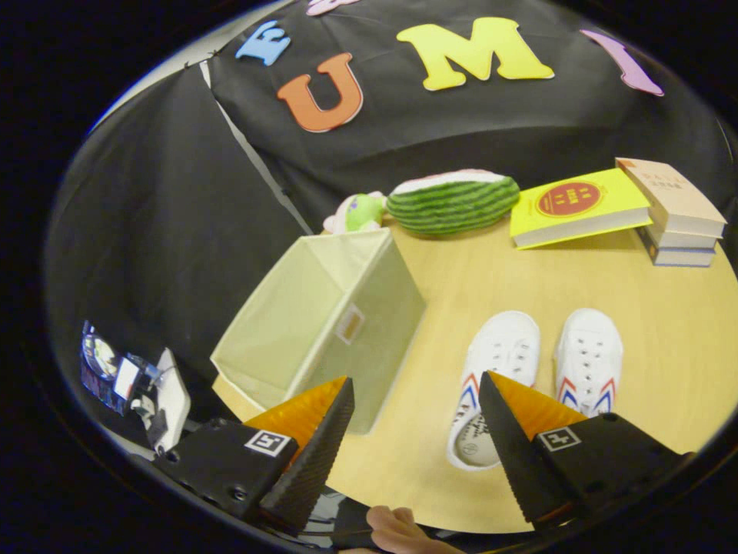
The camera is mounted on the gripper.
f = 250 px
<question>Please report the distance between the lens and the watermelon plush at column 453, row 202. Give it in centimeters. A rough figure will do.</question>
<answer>It's 42 centimeters away.</answer>
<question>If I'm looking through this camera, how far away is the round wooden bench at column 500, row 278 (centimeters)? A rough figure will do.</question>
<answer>About 37 centimeters.</answer>
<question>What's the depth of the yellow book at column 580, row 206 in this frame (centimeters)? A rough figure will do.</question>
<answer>Depth: 29 centimeters.</answer>
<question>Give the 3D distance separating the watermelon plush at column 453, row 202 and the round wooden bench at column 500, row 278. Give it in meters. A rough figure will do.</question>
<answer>I'd say 0.18 meters.</answer>
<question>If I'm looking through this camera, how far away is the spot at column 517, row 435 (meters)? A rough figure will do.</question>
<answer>Approximately 0.06 meters.</answer>
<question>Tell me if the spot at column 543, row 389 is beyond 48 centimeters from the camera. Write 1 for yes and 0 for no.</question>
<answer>0</answer>
